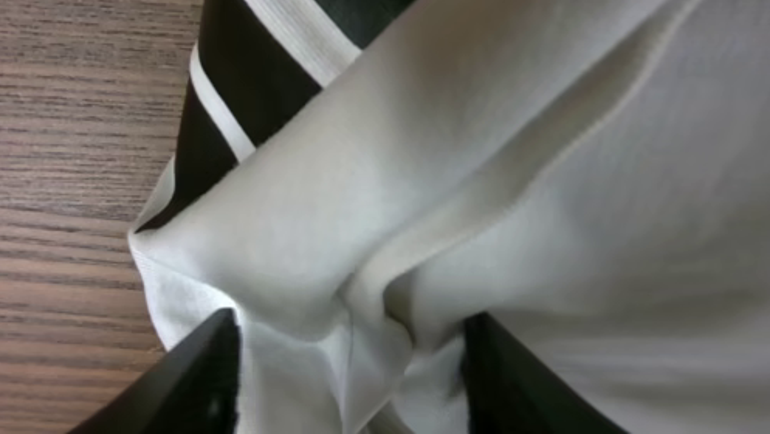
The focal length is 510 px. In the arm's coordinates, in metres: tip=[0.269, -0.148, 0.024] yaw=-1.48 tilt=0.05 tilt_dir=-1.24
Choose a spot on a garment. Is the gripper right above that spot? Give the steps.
Garment: pixel (560, 163)
Spot straight below the gripper: (348, 296)
Gap right in the image ≈ 0.040 m
Gap up in the image ≈ 0.030 m
Image right, in the arm's axes = (cos(yaw), sin(yaw)) = (cos(-1.48), sin(-1.48)) = (0.091, -0.996)
Image up, in the arm's axes = (-sin(yaw), cos(yaw)) = (0.996, 0.091)
Move = gap right * image right + gap up * image up = 0.040 * (0.091, -0.996) + 0.030 * (0.996, 0.091) = (0.034, -0.037) m
Target = tip + move = (0.269, -0.148) + (0.034, -0.037) = (0.303, -0.185) m
Distance to move = sqrt(0.034^2 + (-0.037)^2) = 0.050 m
Lined up (within 0.02 m)? 0.050 >= 0.02, so no
